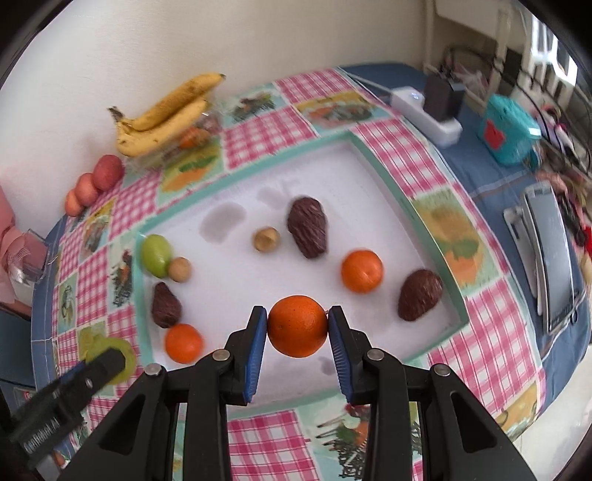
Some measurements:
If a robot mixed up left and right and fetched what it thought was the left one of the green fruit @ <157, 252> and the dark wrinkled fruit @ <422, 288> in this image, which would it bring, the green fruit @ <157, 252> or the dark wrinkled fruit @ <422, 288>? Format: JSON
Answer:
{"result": "the dark wrinkled fruit"}
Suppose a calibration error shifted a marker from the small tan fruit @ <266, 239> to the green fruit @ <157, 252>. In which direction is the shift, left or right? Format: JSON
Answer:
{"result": "left"}
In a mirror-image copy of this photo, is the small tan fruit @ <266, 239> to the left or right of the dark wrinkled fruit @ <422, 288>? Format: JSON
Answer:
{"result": "right"}
